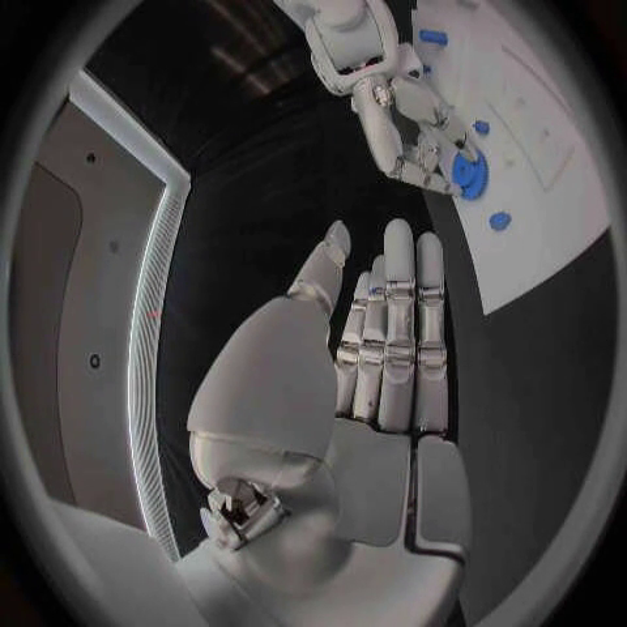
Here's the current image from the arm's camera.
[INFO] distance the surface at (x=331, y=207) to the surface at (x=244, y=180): 66.8 cm
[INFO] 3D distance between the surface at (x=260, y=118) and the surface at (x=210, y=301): 118.6 cm
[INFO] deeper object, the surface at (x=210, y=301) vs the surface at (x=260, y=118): the surface at (x=260, y=118)
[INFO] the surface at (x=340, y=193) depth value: 75.9 cm
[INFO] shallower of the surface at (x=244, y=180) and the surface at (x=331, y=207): the surface at (x=331, y=207)
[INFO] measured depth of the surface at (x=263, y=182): 94.1 cm
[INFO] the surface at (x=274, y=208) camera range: 86.7 cm
